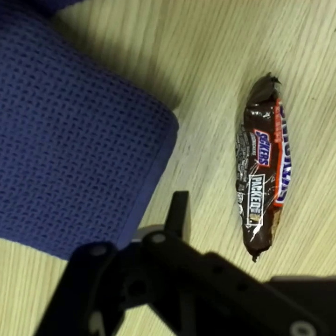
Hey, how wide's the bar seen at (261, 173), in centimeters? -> 3.4 centimeters
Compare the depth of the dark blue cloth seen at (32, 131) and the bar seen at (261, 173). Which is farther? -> the bar
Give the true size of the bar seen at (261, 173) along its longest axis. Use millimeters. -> 118 millimeters
